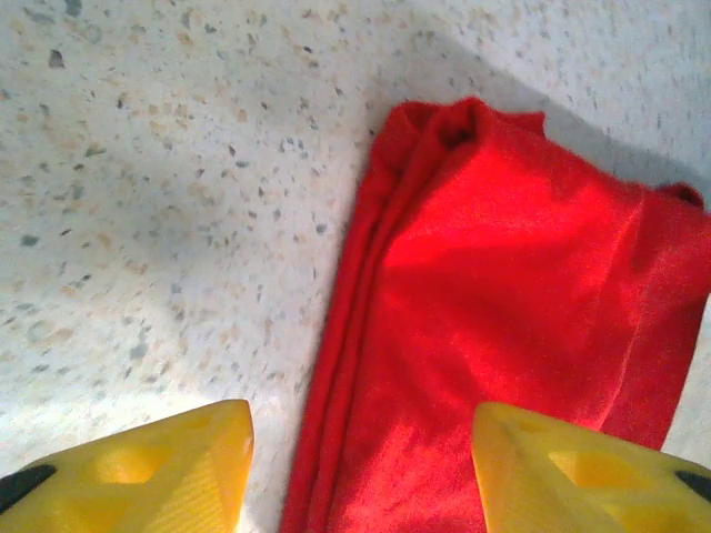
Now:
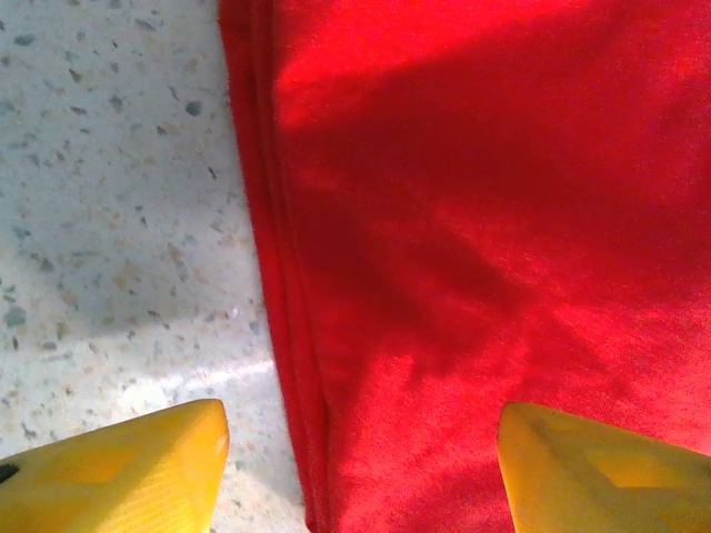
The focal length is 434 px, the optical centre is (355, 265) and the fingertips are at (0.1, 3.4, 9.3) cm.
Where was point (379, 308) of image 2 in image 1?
[403, 392]
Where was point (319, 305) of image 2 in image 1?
[367, 383]
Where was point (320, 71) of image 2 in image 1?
[418, 239]
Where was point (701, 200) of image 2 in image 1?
[591, 353]
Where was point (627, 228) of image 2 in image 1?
[551, 363]
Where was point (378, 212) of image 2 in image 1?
[420, 329]
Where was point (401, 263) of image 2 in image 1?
[424, 364]
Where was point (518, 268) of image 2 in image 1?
[488, 379]
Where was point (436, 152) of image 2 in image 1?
[464, 299]
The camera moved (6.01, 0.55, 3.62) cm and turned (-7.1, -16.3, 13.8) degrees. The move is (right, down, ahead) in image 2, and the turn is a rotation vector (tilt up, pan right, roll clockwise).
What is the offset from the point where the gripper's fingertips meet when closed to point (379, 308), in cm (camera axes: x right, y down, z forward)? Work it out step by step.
In image 1: (403, 392)
Lens distortion: small
Without the rotation = (403, 392) rotated by (7.1, 16.3, -13.8) degrees = (557, 312)
Shift in x = 557 − 379 = 178 px
Pixels from centre = 557 − 355 = 202 px
Depth = (focal length × move right − pixels from centre × move ahead) ÷ shift = (434 × 6.01 − 202 × 3.62) ÷ 178 = (2608.34 − 731.24) ÷ 178 = 1877.1 ÷ 178 = 10.5 cm
Right of the camera = (x − centre x) × depth ÷ focal length = (379 − 355) × 10.5 ÷ 434 = 0.6 cm
Down from the camera = (y − centre y) × depth ÷ focal length = (308 − 265) × 10.5 ÷ 434 = 1.0 cm
Offset = (right, down, depth) − fingertips = (0.6, 1.0, 10.5) − (0.1, 3.4, 9.3) = (0.5, -2.4, 1.2) cm
Is that point where the fingertips would close? no
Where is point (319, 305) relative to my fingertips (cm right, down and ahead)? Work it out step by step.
In image 1: (367, 383)
Lens distortion: small
Without the rotation = (367, 383) rotated by (7.1, 16.3, -13.8) degrees = (515, 310)
Shift in x = 515 − 319 = 196 px
Pixels from centre = 515 − 355 = 160 px
Depth = (focal length × move right − pixels from centre × move ahead) ÷ shift = (434 × 6.01 − 160 × 3.62) ÷ 196 = (2608.34 − 579.2) ÷ 196 = 2029.14 ÷ 196 = 10.4 cm
Right of the camera = (x − centre x) × depth ÷ focal length = (319 − 355) × 10.4 ÷ 434 = -0.9 cm
Down from the camera = (y − centre y) × depth ÷ focal length = (305 − 265) × 10.4 ÷ 434 = 1.0 cm
Offset = (right, down, depth) − fingertips = (-0.9, 1.0, 10.4) − (0.1, 3.4, 9.3) = (-1.0, -2.4, 1.1) cm
Is that point where the fingertips would close? no
